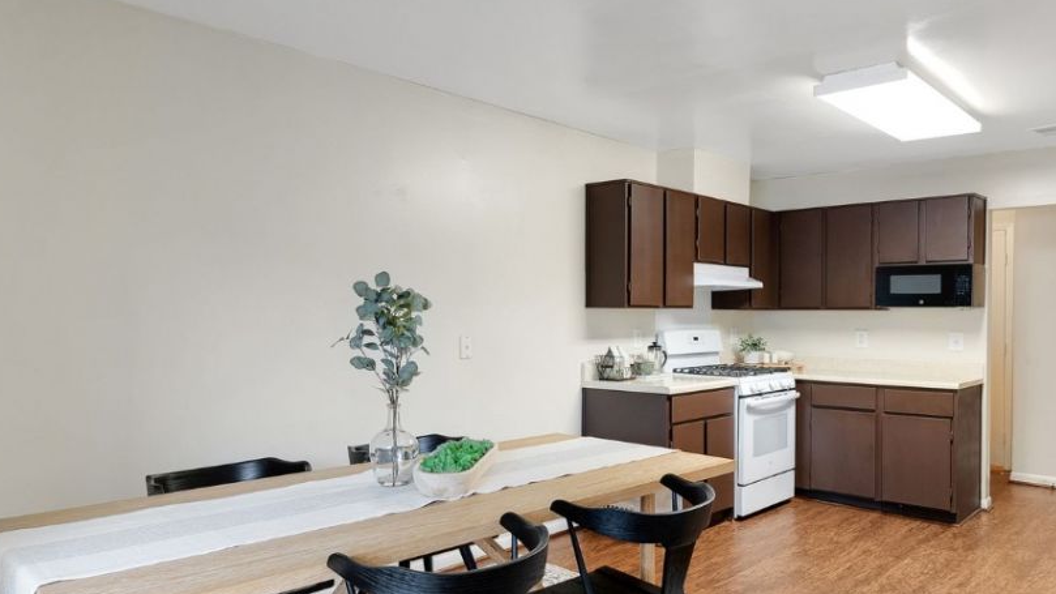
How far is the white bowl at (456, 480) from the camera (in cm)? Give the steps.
Endpoints: (413, 477), (493, 463)
True size ≈ 20.5 cm
Apparent size = √((493 − 413)² + (477 − 463)²) = 81 px
Focal length ≈ 820 px
Depth = focal length × true size / apparent size = 820 × 20.5 / 81 = 207.5 cm
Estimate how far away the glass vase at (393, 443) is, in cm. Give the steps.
Endpoints: (393, 401), (393, 487)
True size ≈ 23.4 cm
Apparent size = 487 − 401 = 86 px
Depth = focal length × true size / apparent size = 820 × 23.4 / 86 = 223.1 cm
